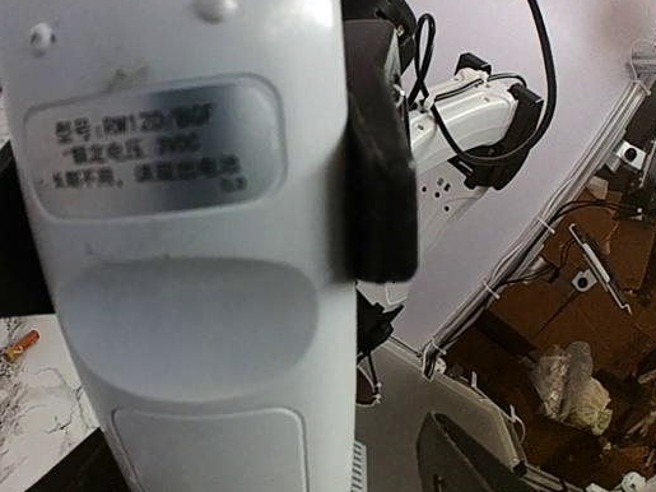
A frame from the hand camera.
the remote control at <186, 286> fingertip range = 6 cm
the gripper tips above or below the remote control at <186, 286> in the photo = below
